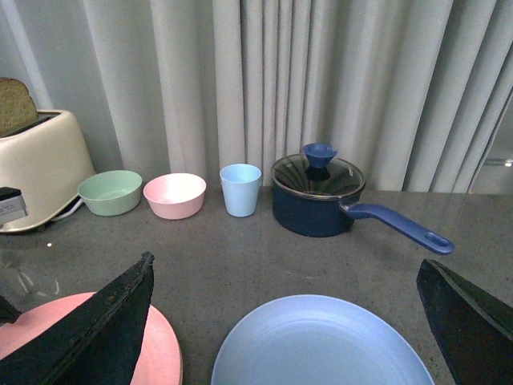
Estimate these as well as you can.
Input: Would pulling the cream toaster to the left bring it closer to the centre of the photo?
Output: No
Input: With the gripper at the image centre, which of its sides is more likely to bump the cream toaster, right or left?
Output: Left
